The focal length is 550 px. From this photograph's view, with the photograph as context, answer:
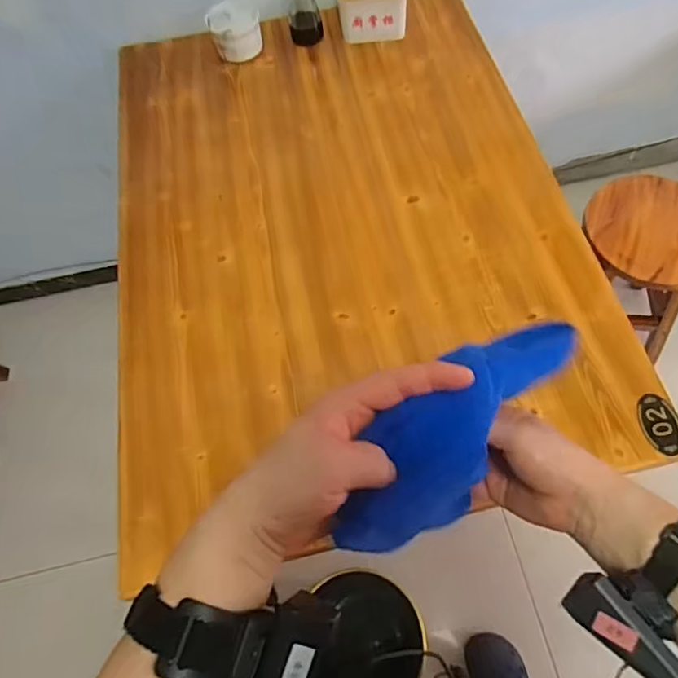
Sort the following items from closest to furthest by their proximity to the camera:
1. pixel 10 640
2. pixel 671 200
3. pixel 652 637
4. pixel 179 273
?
1. pixel 652 637
2. pixel 179 273
3. pixel 671 200
4. pixel 10 640

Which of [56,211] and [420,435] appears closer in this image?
[420,435]

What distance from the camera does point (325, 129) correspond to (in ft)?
2.98

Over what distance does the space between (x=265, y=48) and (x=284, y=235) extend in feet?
1.40

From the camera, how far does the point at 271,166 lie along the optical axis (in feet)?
2.92

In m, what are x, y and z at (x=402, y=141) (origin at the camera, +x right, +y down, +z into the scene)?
(0.105, -0.325, 0.881)

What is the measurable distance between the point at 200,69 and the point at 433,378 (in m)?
0.91

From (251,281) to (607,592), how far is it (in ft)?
1.95

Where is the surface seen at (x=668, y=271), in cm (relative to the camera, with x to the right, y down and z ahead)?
(67.3, -13.7, 108.0)

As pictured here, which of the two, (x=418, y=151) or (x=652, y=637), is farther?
(x=418, y=151)

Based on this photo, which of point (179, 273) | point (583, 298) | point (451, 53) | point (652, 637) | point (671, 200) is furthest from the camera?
point (671, 200)

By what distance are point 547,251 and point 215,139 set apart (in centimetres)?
57.1

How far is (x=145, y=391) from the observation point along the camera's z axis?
0.73 m

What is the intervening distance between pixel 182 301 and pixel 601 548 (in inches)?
24.13

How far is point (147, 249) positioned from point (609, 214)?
918mm

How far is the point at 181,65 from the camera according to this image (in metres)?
1.01

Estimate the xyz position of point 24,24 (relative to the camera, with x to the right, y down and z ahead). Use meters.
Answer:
(-0.686, -0.689, 1.205)

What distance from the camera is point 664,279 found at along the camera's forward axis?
1.07m

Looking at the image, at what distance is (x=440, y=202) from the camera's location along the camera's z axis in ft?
2.71

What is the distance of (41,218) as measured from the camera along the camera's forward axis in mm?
1533

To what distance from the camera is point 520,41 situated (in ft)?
3.92

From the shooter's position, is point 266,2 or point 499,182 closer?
point 499,182

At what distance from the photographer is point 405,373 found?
323 mm
